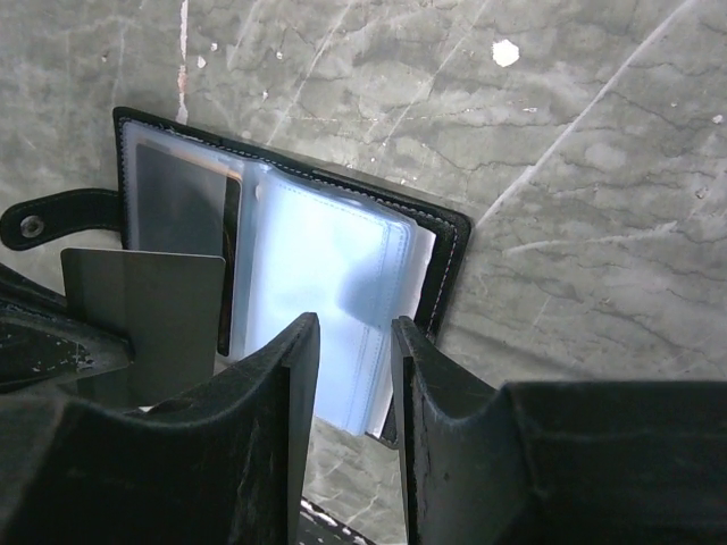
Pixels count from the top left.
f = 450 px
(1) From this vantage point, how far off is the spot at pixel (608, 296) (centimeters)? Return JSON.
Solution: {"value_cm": 13.4}
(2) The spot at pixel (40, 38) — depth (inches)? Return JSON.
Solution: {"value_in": 7.8}
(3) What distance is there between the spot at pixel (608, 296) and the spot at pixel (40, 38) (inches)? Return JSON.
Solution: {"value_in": 10.1}
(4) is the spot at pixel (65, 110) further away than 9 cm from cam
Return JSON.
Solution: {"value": true}
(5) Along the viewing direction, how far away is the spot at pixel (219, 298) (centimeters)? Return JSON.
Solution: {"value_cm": 18.4}
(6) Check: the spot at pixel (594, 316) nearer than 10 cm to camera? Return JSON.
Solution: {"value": false}
